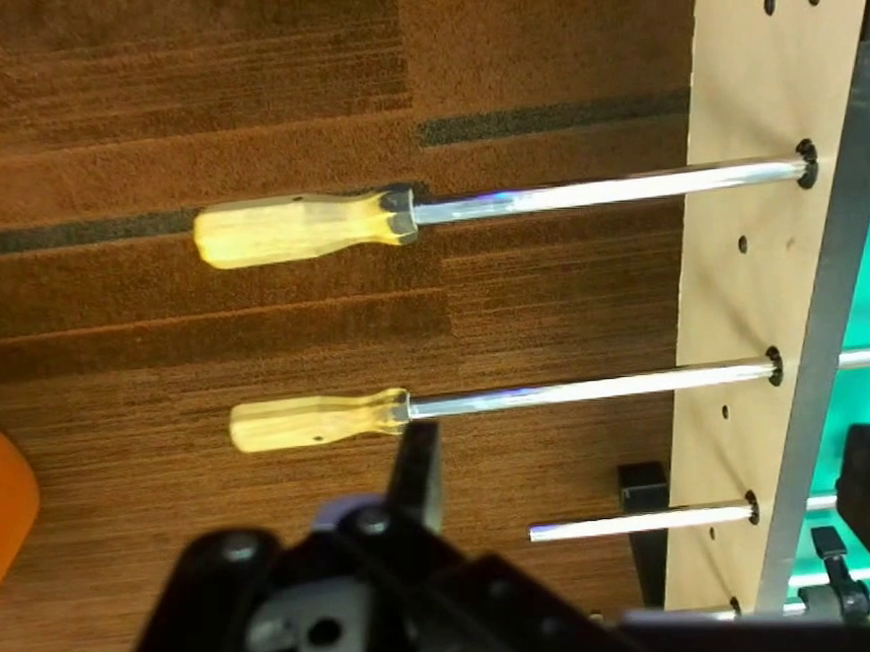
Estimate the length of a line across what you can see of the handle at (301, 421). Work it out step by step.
Real size ≈ 12.0 cm
Opposite edges: (230, 430), (406, 409)
Size in pixels = sqrt((406 - 230)^2 + (430 - 409)^2) = 177 px
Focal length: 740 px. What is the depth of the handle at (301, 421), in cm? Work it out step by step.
Depth = focal length * real size / size in pixels = 740 * 12.0 / 177 = 50.2 cm
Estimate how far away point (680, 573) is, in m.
0.917
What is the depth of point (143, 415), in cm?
154.2
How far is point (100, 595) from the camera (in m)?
1.899
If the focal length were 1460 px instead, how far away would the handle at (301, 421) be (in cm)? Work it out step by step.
Depth = focal length * real size / size in pixels = 1460 * 12.0 / 177 = 99.0 cm
